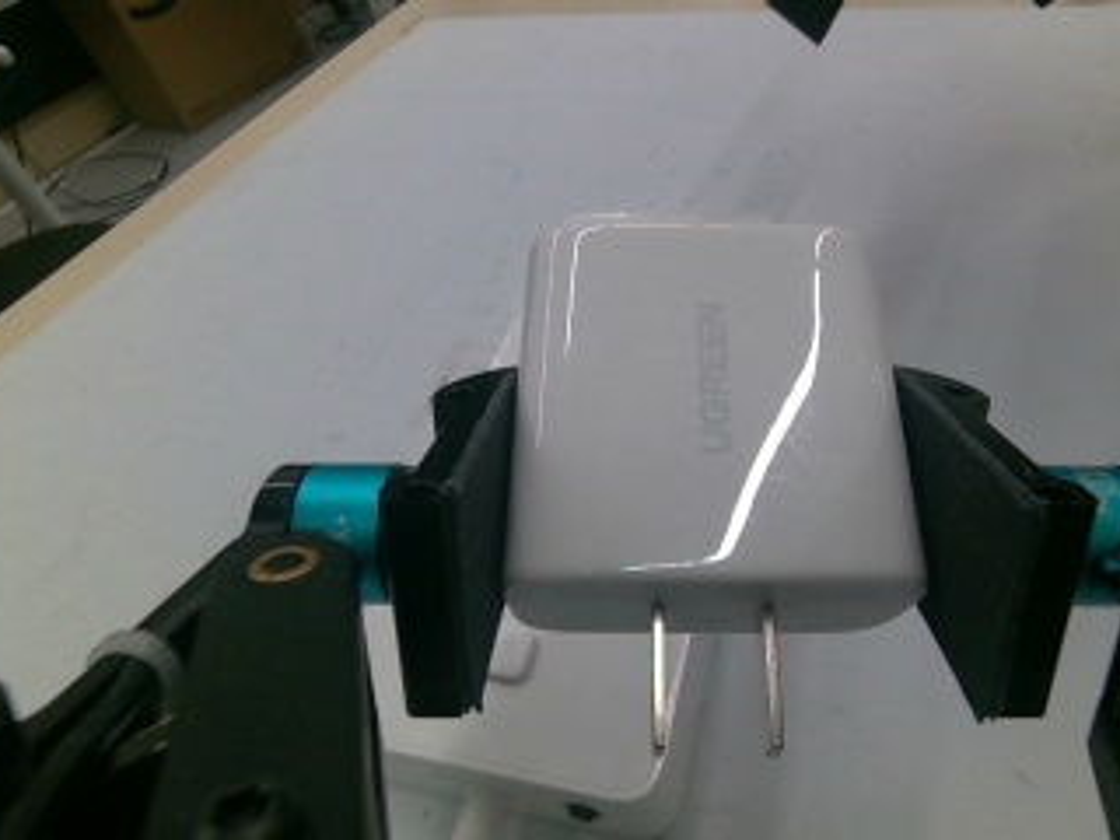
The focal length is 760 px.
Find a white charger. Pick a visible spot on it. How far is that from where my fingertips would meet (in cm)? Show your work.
Where the fingertips would meet: pixel (698, 470), depth ≈ 11.4 cm
White charger: pixel (712, 516), depth ≈ 8.5 cm
Ahead = object depth − fingertip depth = 8.5 − 11.4 = -2.9 cm
Right of the fingertips ≈ -0.1 cm
Down from the fingertips ≈ 0.3 cm
Total distance = √(ahead² + right² + down²) = √((-2.9)² + (-0.1)² + 0.3²) = 2.9 cm
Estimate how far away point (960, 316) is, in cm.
28.0
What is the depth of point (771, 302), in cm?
10.1
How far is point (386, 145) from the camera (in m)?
0.456
